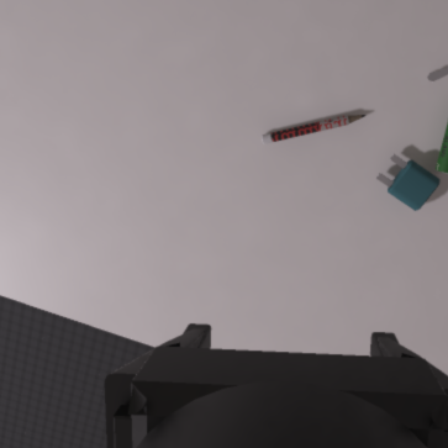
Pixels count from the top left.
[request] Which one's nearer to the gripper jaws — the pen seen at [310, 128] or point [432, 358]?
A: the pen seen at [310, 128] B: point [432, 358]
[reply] A
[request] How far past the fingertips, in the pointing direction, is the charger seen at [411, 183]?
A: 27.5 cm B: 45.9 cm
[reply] A
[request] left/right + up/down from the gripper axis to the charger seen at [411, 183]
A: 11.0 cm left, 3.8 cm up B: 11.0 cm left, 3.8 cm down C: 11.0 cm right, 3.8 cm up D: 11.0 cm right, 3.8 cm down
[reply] C
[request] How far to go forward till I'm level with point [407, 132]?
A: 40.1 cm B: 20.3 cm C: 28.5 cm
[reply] C
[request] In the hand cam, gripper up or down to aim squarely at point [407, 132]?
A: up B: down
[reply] A
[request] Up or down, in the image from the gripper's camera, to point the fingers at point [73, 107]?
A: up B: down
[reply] A
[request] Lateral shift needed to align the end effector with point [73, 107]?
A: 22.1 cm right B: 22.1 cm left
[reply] B
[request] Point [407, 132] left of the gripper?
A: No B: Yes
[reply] A
